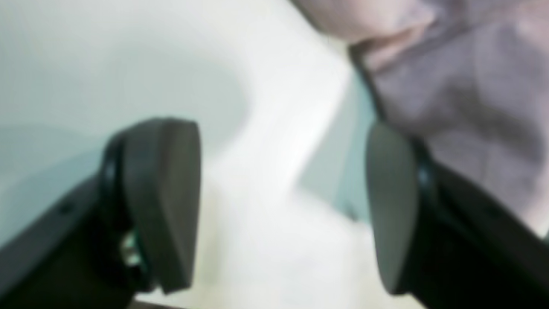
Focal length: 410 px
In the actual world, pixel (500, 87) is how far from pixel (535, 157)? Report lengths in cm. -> About 2.6 centimeters, straight-line.
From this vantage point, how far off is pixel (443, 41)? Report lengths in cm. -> Somewhere near 13.8 centimeters.
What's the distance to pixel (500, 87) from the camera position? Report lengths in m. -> 0.134 meters, roughly.
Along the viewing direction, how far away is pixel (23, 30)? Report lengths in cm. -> Close to 11.2 centimeters.
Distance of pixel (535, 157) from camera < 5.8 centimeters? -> No
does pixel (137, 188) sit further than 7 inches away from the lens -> No
